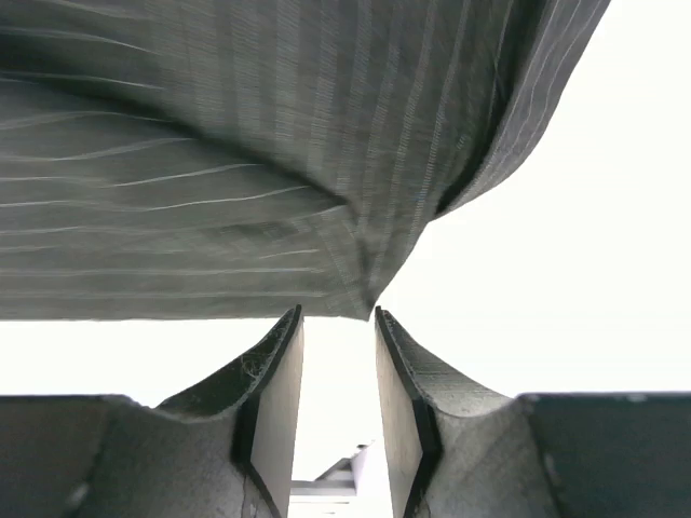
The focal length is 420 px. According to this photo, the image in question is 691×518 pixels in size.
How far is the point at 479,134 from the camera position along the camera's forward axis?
159 mm

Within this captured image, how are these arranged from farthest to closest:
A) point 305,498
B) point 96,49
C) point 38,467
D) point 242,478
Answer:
point 305,498 > point 96,49 > point 242,478 > point 38,467

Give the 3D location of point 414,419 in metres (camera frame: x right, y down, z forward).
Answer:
(0.012, 0.027, 0.070)

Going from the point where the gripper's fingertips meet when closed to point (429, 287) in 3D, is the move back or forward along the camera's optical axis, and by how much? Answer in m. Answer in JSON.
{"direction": "forward", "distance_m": 0.083}

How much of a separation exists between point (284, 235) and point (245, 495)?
127mm

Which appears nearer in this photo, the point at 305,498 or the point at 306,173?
the point at 306,173

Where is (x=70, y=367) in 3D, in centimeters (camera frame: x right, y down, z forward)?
(-14.5, 5.7, 22.1)

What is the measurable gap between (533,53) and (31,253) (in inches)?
7.82

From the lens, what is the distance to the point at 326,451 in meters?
0.362

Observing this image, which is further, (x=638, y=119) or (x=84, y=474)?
(x=638, y=119)

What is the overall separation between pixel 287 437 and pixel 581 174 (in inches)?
6.90

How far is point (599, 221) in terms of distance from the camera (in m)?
0.221

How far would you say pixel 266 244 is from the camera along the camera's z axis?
0.610 feet

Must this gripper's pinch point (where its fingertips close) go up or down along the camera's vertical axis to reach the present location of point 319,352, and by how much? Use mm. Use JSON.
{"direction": "down", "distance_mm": 35}

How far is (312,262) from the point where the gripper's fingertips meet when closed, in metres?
0.053

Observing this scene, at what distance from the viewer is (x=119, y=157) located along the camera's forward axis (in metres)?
0.145

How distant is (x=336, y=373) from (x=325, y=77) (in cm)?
19.1

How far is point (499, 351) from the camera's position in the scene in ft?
0.960

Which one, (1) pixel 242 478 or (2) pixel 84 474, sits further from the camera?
(1) pixel 242 478

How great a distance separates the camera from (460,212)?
19.9 centimetres

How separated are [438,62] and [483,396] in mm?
113

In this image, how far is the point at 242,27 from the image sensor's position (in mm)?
128

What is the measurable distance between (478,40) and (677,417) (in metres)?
0.134

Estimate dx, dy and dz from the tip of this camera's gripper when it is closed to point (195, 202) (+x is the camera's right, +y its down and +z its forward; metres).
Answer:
(-0.056, -0.043, 0.015)

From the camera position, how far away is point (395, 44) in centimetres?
13.5

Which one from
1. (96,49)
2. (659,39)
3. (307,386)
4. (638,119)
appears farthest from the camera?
(307,386)

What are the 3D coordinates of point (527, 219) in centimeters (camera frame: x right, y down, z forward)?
(9.2, -2.0, 21.0)
